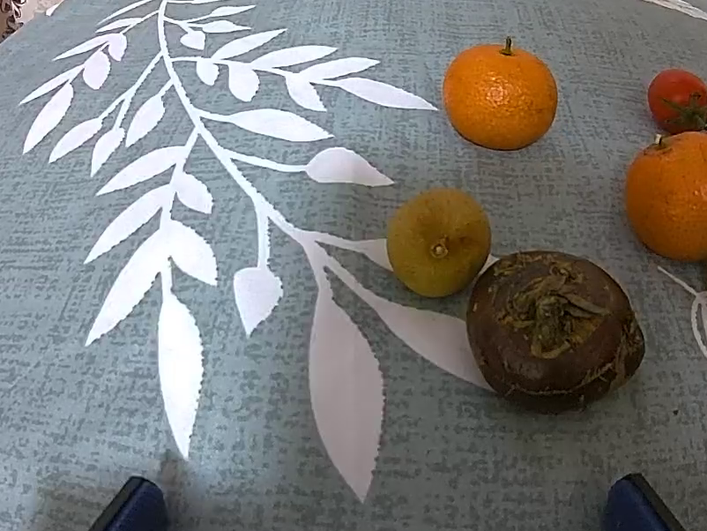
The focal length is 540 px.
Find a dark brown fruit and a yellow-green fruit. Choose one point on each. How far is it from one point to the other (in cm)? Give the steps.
Dark brown fruit: at (552, 328), depth ~ 11.0 cm
Yellow-green fruit: at (439, 232), depth ~ 12.9 cm
Offset across the image ~ 3.2 cm
Depth offset = 12.9 - 11.0 = 1.9 cm
Total distance = sqrt(offset across the image**2 + depth offset**2) = sqrt(3.2**2 + 1.9**2) = 3.7 cm
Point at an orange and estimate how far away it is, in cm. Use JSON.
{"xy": [498, 93], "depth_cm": 16.1}
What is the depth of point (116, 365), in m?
0.13
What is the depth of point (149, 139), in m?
0.19
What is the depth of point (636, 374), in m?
0.13
